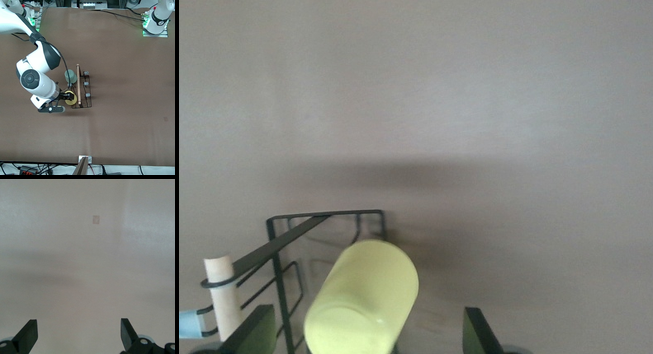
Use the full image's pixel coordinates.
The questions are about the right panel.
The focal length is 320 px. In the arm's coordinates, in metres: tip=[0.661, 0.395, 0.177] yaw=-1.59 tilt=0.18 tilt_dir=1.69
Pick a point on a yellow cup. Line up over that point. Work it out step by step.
Yellow cup: pixel (365, 345)
Spot straight below the gripper: (400, 254)
Gap right in the image ≈ -0.010 m
Gap up in the image ≈ -0.036 m
Image right, in the arm's axes = (cos(yaw), sin(yaw)) = (cos(-1.59), sin(-1.59)) = (-0.019, -1.000)
Image up, in the arm's axes = (-sin(yaw), cos(yaw)) = (1.000, -0.019)
Move = gap right × image right + gap up × image up = -0.010 × (-0.019, -1.000) + (-0.036) × (1.000, -0.019) = (-0.036, 0.011) m
New position = tip + move = (0.661, 0.395) + (-0.036, 0.011) = (0.625, 0.406) m
Distance to move = √((-0.036)² + 0.011²) = 0.038 m
Lined up before the move (within 0.02 m)? 0.038 ≥ 0.02, so no
